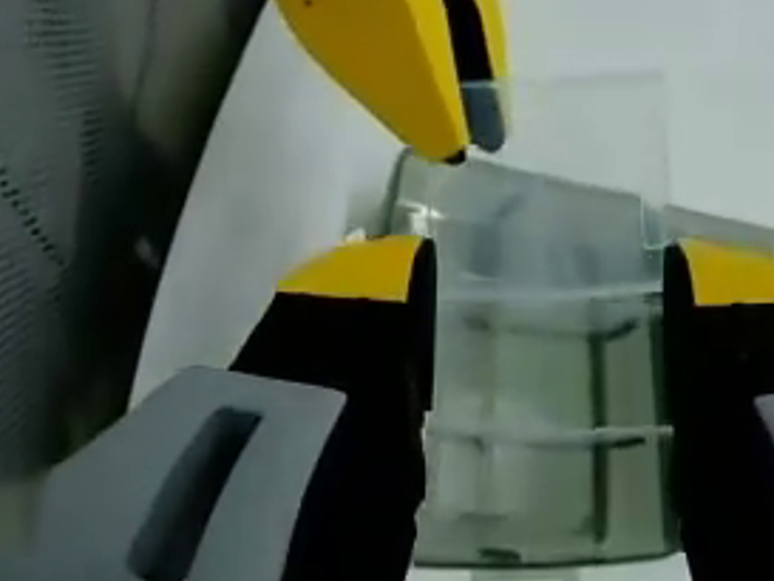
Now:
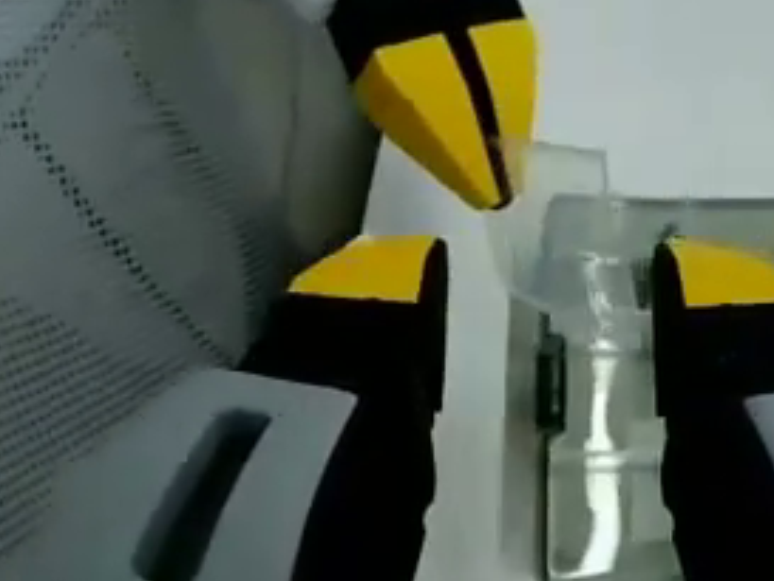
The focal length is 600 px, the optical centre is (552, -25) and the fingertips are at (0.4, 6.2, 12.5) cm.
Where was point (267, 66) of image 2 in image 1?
out of view
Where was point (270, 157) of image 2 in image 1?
[130, 49]
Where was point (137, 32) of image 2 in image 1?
out of view
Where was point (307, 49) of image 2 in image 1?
out of view
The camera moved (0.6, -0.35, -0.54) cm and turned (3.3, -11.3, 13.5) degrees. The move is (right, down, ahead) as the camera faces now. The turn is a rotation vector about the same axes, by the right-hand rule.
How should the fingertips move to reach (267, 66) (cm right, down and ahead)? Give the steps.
In image 1: out of view, so can't triangulate
Estimated depth ≈ 26.7 cm
Right of the camera ≈ -13.8 cm
Down from the camera ≈ 4.4 cm
From the fingertips = (right, down, depth) − fingertips = (-13.8, 4.4, 26.7) − (0.4, 6.2, 12.5) = (-14.2, -1.8, 14.2) cm
If I closed now, would that point be between the fingertips? no
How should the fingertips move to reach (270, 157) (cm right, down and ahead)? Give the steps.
In image 1: (130, 49)
Lens distortion: too large to triangulate
Estimated depth ≈ 25.8 cm
Right of the camera ≈ -13.6 cm
Down from the camera ≈ 8.8 cm
From the fingertips = (right, down, depth) − fingertips = (-13.6, 8.8, 25.8) − (0.4, 6.2, 12.5) = (-14.0, 2.6, 13.3) cm
If I closed now, would that point be between the fingertips? no
